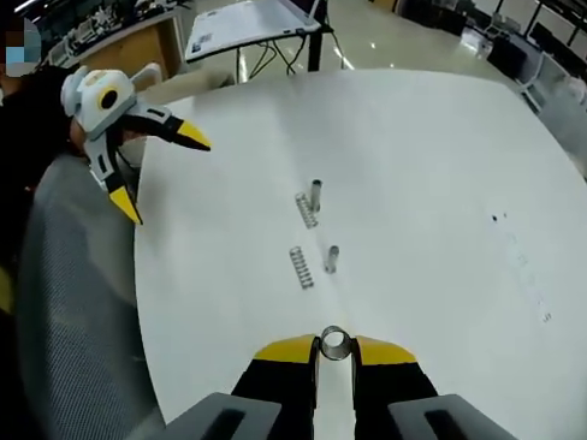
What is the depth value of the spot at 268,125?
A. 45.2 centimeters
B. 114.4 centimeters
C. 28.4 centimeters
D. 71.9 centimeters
A. 45.2 centimeters
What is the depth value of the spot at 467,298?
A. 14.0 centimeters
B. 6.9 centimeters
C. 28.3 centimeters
C. 28.3 centimeters
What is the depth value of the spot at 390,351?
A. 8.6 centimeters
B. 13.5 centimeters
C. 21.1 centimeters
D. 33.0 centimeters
A. 8.6 centimeters
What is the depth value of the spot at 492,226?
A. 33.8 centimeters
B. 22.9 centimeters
A. 33.8 centimeters
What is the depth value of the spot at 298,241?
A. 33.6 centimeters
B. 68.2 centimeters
A. 33.6 centimeters
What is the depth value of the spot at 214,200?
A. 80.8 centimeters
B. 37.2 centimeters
B. 37.2 centimeters
